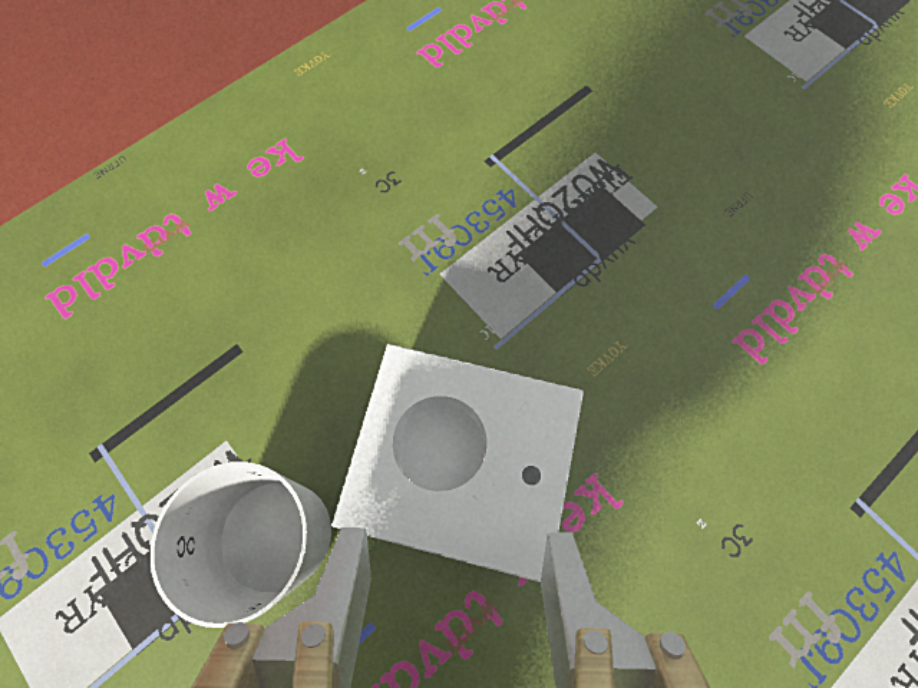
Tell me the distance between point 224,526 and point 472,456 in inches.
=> 4
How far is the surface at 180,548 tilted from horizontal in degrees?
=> 85
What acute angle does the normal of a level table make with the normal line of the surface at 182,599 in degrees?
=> 85
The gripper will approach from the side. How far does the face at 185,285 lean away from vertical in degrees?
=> 90
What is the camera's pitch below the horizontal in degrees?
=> 72
